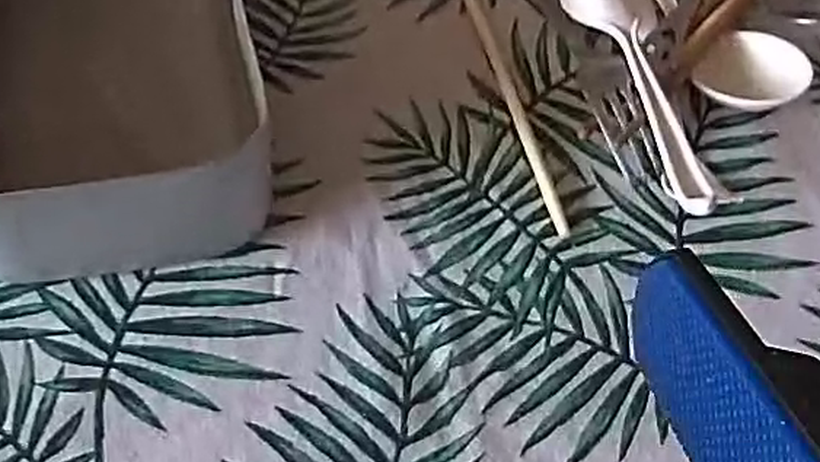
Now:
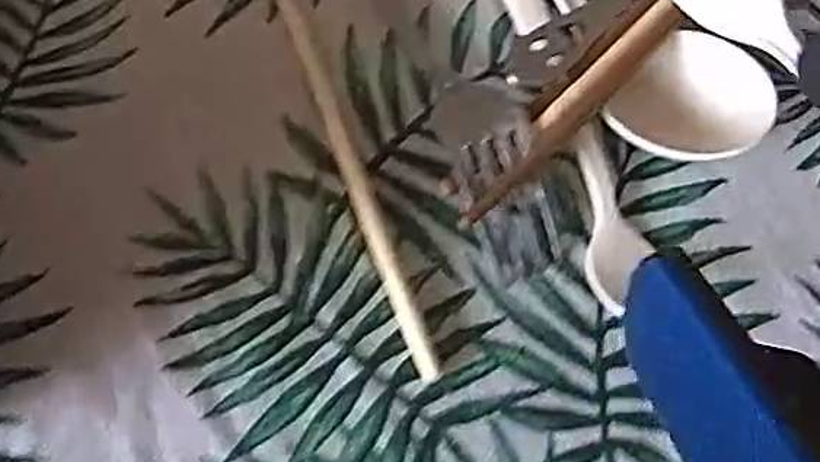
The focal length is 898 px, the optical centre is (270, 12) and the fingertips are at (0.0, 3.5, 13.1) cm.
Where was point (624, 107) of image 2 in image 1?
[705, 71]
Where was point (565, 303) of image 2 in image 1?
[658, 200]
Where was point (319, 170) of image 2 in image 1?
[492, 107]
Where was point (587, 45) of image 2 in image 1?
[681, 35]
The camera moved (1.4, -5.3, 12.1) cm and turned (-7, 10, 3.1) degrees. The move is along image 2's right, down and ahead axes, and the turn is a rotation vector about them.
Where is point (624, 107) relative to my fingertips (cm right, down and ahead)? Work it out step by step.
In image 1: (705, 71)
Lens distortion: large, but it mostly cancels out here
Corrected for the turn = (705, 71) rotated by (7, -10, -3.1) degrees = (525, -57)
Shift in y = -57 − 107 = -164 px
Pixels from centre = -57 − 12 = -69 px
Depth = (focal length × move down − pixels from centre × move ahead) ÷ shift = (898 × (-5.3) − (-69) × 12.1) ÷ (-164) = (-4759.4 − (-834.9)) ÷ (-164) = -3924.5 ÷ (-164) = 23.9 cm
Right of the camera ≈ 10.0 cm
Down from the camera ≈ 2.7 cm
From the fingertips = (right, down, depth) − fingertips = (10.0, 2.7, 23.9) − (0.0, 3.5, 13.1) = (10.0, -0.8, 10.8) cm
Is that point where the fingertips would close? no
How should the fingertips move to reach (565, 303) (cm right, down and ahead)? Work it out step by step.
In image 1: (658, 200)
Lens distortion: large, but it mostly cancels out here
Corrected for the turn = (658, 200) rotated by (7, -10, -3.1) degrees = (485, 65)
Shift in y = 65 − 303 = -238 px
Pixels from centre = 65 − 12 = 53 px
Depth = (focal length × move down − pixels from centre × move ahead) ÷ shift = (898 × (-5.3) − 53 × 12.1) ÷ (-238) = (-4759.4 − 641.3) ÷ (-238) = -5400.7 ÷ (-238) = 22.7 cm
Right of the camera ≈ 8.1 cm
Down from the camera ≈ 7.9 cm
From the fingertips = (right, down, depth) − fingertips = (8.1, 7.9, 22.7) − (0.0, 3.5, 13.1) = (8.1, 4.4, 9.6) cm
Is that point where the fingertips would close? no
